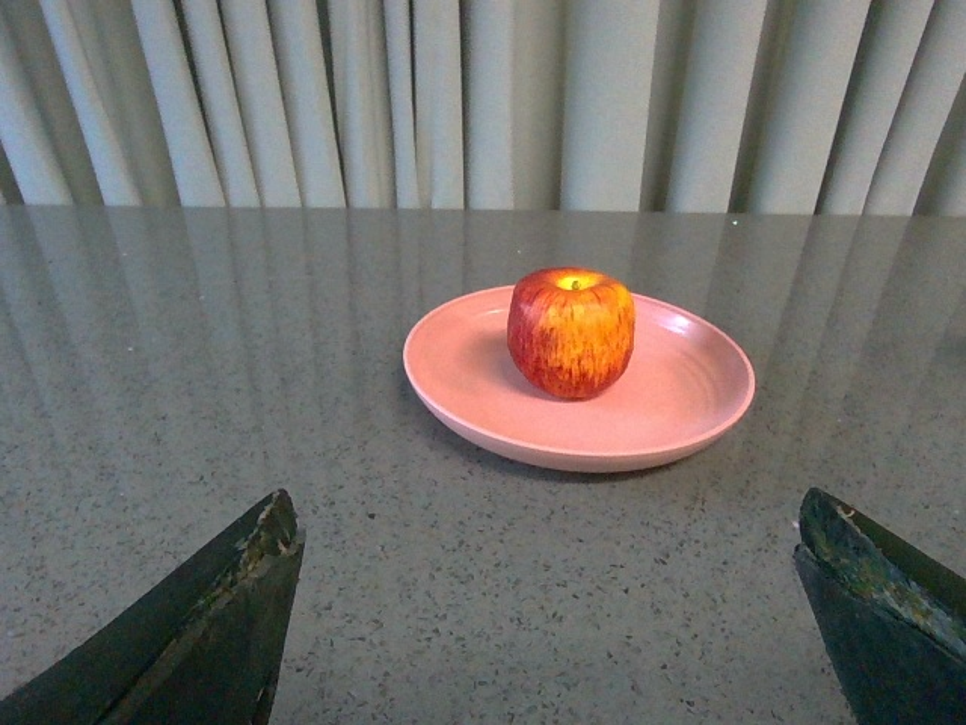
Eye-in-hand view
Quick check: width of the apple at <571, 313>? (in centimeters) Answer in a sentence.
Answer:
The apple at <571, 313> measures 6.7 cm across.
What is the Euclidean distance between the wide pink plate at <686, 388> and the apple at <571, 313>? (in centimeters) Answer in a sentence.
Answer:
Taking depth into account, the wide pink plate at <686, 388> and the apple at <571, 313> are 9.2 cm apart.
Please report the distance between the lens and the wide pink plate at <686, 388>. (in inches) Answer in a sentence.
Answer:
The camera sees the wide pink plate at <686, 388> at a depth of 13.7 in.
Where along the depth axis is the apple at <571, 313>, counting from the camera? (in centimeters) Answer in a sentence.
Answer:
From where the picture was taken, the apple at <571, 313> is about 30.8 cm away.
